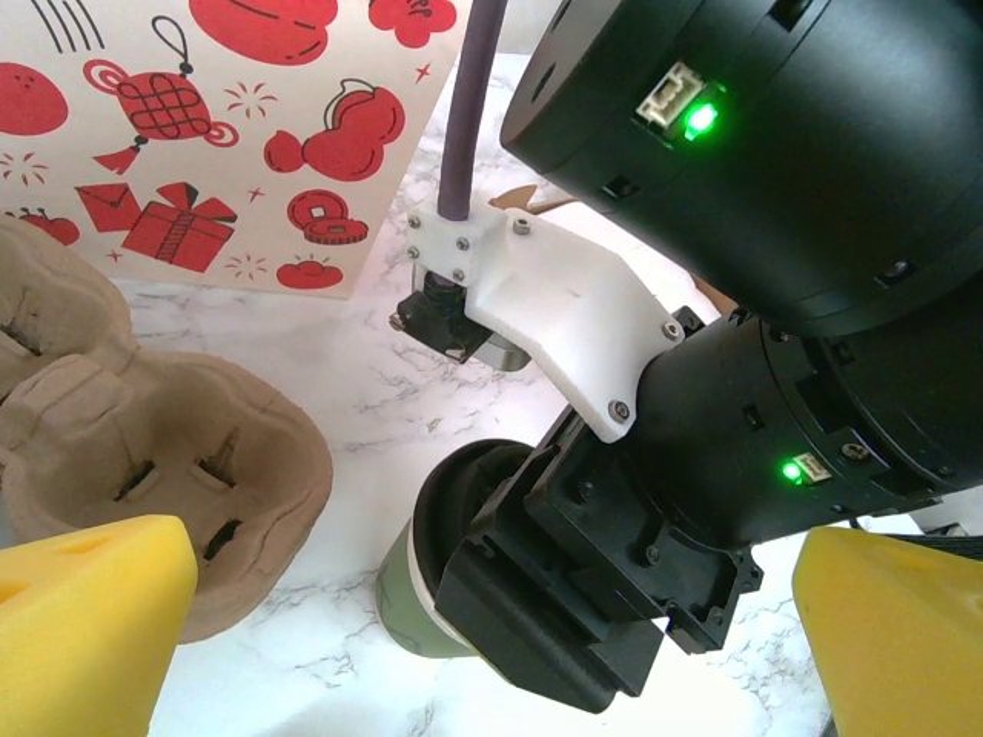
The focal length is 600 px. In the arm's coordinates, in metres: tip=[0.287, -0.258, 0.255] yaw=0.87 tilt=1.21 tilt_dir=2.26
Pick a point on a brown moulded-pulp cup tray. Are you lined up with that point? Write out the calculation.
Brown moulded-pulp cup tray: at (117, 430)
Spot straight below the gripper: (257, 722)
Gap right in the image ≈ -0.090 m
Gap up in the image ≈ 0.093 m
Image right, in the arm's axes = (cos(yaw), sin(yaw)) = (cos(0.87), sin(0.87)) = (0.645, 0.764)
Image up, in the arm's axes = (-sin(yaw), cos(yaw)) = (-0.764, 0.645)
Move = gap right * image right + gap up * image up = -0.090 * (0.645, 0.764) + 0.093 * (-0.764, 0.645) = (-0.129, -0.009) m
New position = tip + move = (0.287, -0.258) + (-0.129, -0.009) = (0.158, -0.267) m
Length of the move = sqrt((-0.129)^2 + (-0.009)^2) = 0.129 m
Lined up (within 0.02 m)? 0.129 >= 0.02, so no
